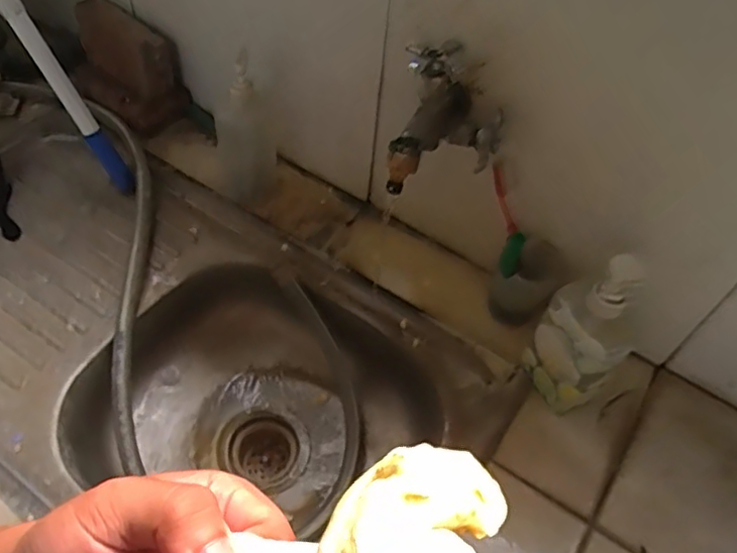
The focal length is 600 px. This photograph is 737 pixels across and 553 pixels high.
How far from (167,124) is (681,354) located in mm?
733

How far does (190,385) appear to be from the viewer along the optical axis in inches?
29.23

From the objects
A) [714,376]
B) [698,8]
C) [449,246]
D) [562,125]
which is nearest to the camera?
[698,8]

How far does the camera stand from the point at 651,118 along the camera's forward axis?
0.571 meters

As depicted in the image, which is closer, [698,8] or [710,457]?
[698,8]

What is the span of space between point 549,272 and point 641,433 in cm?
19.1

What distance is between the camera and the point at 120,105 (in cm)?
83.8

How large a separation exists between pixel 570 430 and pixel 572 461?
0.033m

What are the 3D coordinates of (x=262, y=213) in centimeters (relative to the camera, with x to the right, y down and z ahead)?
(-13.8, -8.2, 78.1)

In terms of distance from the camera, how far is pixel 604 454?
60.8 cm

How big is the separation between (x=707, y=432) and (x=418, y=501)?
1.888ft

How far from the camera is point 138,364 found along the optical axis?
71.2 cm

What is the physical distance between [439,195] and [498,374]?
0.226 meters

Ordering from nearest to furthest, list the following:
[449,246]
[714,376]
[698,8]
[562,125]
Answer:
[698,8]
[562,125]
[714,376]
[449,246]

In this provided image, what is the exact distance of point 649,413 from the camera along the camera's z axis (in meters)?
0.638

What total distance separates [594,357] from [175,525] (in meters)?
0.439

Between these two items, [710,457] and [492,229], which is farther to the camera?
[492,229]

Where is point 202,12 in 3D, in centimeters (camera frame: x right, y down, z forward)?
(-26.7, -42.4, 96.0)

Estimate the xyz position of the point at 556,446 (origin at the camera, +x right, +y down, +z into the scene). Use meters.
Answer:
(0.191, 0.173, 0.607)

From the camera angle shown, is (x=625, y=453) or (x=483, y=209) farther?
(x=483, y=209)

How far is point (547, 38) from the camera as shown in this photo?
0.531m

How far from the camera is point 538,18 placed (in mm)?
520

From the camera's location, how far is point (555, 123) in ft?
1.909
